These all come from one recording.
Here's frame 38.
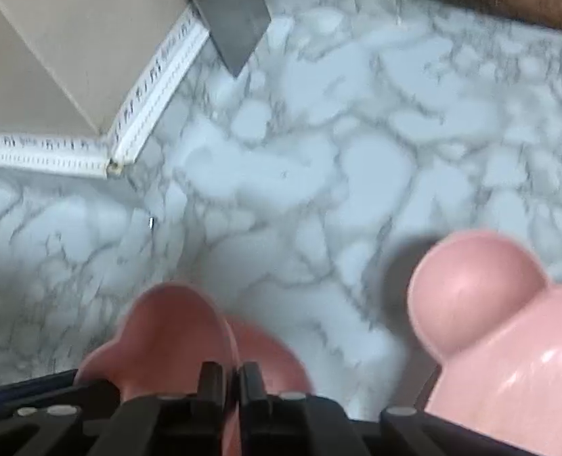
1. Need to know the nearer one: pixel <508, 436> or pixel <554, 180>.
pixel <508, 436>
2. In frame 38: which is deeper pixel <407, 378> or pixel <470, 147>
pixel <470, 147>
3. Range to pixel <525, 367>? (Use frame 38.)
23.4 cm
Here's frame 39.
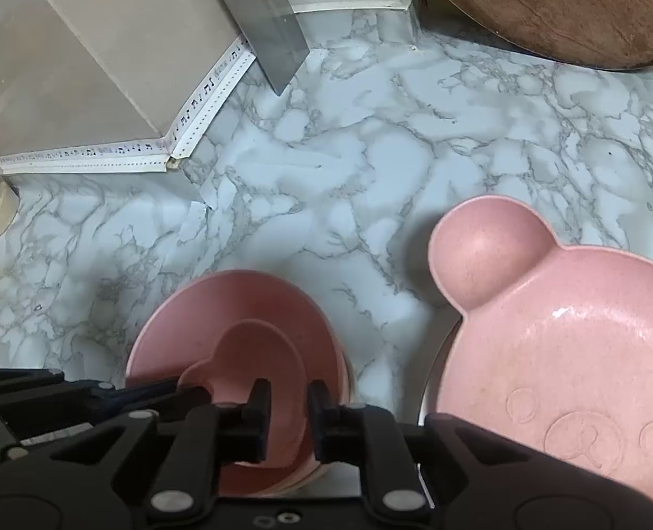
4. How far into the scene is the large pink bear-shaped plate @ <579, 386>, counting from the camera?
18.2 cm
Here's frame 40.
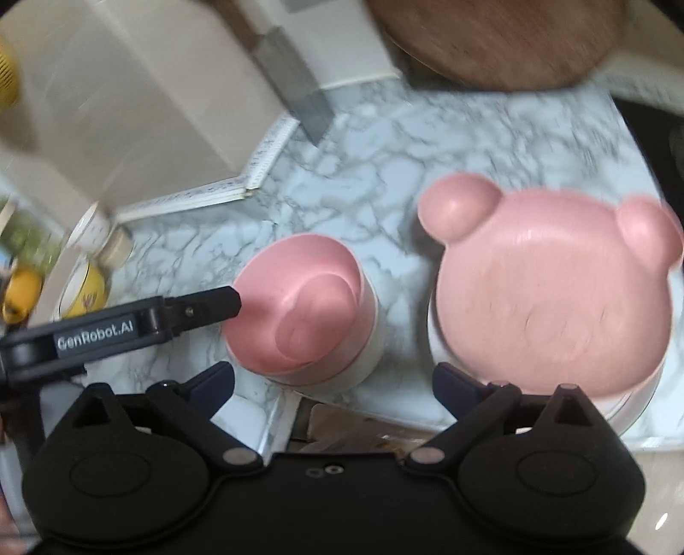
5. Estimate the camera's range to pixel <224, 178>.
37.0 cm
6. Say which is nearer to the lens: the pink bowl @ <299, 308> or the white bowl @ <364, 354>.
the white bowl
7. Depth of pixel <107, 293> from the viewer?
53.8 cm
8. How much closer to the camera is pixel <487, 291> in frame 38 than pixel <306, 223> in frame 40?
13.4 cm
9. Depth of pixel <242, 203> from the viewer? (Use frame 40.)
38.5 cm
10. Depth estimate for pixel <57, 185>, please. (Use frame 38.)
40.0 cm
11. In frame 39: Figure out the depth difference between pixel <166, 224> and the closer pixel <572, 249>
16.6 cm
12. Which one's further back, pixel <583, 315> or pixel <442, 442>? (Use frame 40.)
pixel <583, 315>
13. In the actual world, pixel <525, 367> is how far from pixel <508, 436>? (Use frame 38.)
3.7 cm
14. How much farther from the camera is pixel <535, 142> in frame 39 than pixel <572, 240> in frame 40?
9.3 cm
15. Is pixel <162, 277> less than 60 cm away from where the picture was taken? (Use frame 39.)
yes
